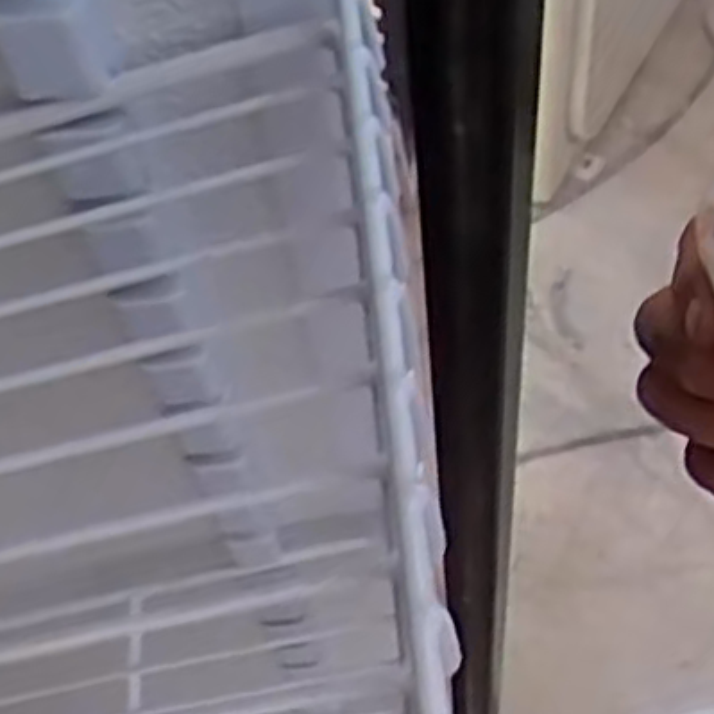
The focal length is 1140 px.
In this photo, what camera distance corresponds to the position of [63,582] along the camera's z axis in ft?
1.582

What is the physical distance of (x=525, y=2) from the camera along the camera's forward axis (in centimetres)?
25.3

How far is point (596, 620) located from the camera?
1.594m

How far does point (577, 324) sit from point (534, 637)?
1.627 feet

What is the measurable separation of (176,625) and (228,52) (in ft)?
0.949

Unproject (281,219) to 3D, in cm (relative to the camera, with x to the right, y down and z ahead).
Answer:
(-2.0, -3.7, 31.4)

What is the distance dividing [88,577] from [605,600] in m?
1.232

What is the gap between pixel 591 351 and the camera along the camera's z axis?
179.3 cm

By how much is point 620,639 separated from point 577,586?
0.525 feet

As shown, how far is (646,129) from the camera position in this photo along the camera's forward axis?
6.791ft

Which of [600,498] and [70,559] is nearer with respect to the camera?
[70,559]

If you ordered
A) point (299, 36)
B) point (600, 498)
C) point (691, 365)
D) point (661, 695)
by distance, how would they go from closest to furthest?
point (299, 36) < point (691, 365) < point (661, 695) < point (600, 498)

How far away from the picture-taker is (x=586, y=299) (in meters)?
1.768

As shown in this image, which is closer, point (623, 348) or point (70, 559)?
point (70, 559)

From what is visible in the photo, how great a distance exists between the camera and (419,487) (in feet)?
1.457

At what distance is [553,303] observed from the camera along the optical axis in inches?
69.79

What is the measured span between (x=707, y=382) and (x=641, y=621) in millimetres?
1194

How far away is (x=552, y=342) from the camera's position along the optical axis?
1.760 m

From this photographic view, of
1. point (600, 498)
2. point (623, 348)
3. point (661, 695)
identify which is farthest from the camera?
point (623, 348)

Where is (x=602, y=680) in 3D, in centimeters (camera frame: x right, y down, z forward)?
(31.4, 41.5, 142.8)

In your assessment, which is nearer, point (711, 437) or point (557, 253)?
point (711, 437)

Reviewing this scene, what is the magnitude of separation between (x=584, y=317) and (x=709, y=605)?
0.520 m

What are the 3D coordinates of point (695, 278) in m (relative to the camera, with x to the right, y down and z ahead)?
(0.095, -0.022, 0.318)
